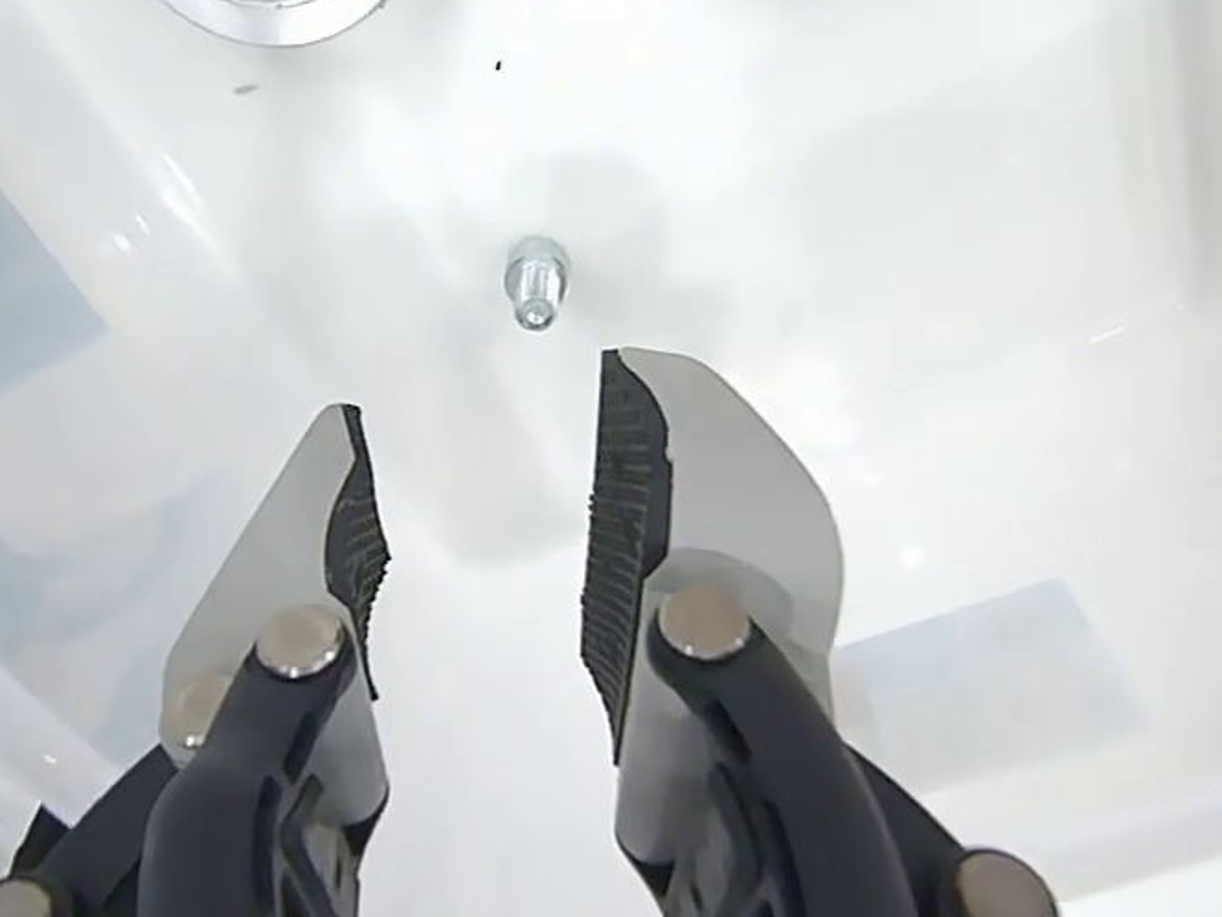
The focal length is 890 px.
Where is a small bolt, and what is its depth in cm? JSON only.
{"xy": [535, 285], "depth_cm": 16.6}
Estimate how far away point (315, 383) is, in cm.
18.4
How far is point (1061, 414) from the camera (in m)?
0.191
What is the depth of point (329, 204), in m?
0.164
